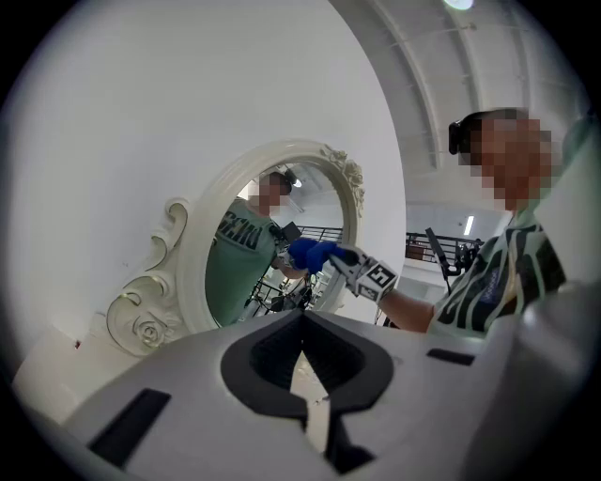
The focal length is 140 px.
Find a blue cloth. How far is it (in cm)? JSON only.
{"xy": [310, 255], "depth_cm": 37.8}
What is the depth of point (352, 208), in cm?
51.3
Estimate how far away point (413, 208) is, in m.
4.14
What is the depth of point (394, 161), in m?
1.01
